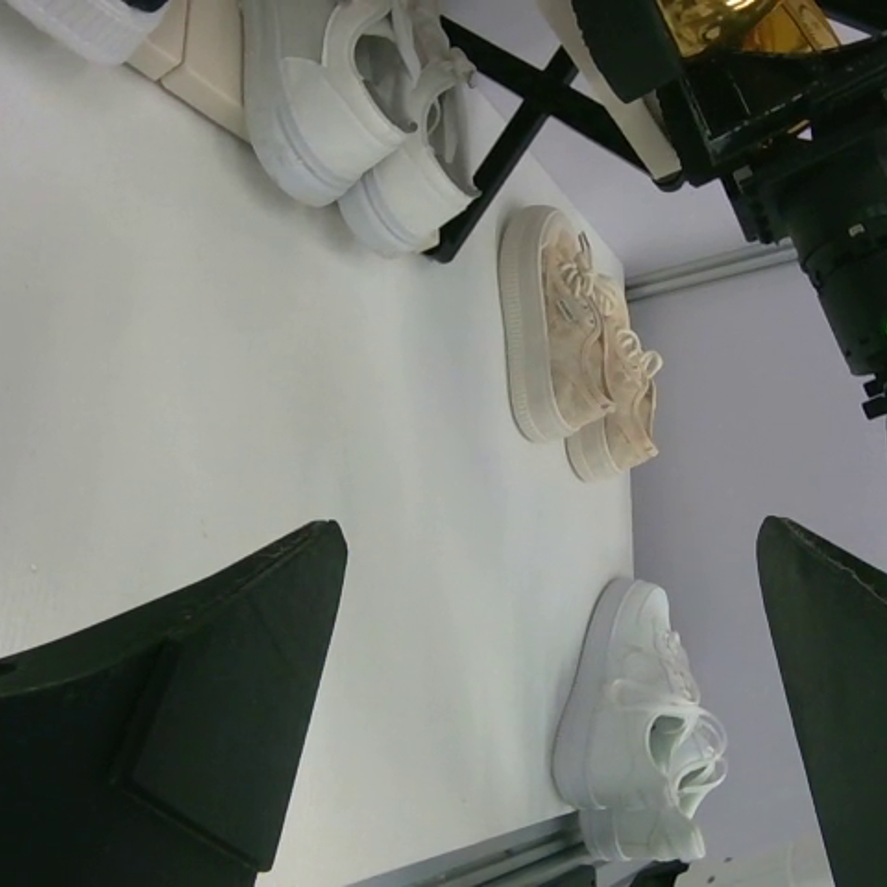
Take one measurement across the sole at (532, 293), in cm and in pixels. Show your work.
Physical span ≈ 23.9 cm
Edge pixels: (526, 209), (545, 440)
Span in pixels = √((545 − 526)² + (440 − 209)²) = 232 px
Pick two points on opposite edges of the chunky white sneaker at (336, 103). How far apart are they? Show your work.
Physical span ≈ 9.3 cm
Edge pixels: (244, 103), (405, 103)
Span in pixels = 405 − 244 = 161 px
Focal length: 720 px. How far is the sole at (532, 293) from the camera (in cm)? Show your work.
Distance from the camera = focal length × physical span ÷ span in pixels = 720 × 23.9 ÷ 232 = 74.2 cm
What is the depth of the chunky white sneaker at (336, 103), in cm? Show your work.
Distance from the camera = focal length × physical span ÷ span in pixels = 720 × 9.3 ÷ 161 = 41.6 cm
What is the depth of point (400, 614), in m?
0.519
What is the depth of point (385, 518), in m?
0.522
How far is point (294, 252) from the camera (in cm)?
47.9
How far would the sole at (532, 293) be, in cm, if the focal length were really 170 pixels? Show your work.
Distance from the camera = focal length × physical span ÷ span in pixels = 170 × 23.9 ÷ 232 = 17.5 cm
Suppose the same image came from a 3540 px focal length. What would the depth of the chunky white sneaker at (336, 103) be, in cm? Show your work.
Distance from the camera = focal length × physical span ÷ span in pixels = 3540 × 9.3 ÷ 161 = 204.5 cm
